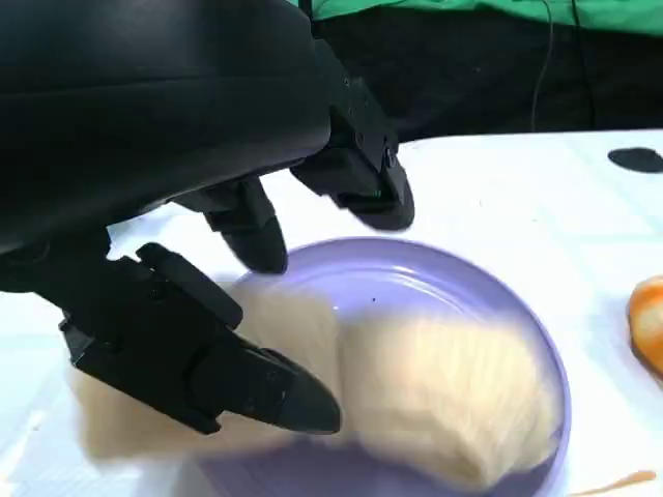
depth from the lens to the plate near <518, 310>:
245 millimetres
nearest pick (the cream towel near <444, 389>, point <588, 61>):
the cream towel near <444, 389>
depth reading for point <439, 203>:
377 millimetres
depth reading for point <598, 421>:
209 millimetres
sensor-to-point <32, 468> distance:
204 millimetres
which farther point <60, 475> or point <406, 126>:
point <406, 126>
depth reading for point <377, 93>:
749 millimetres
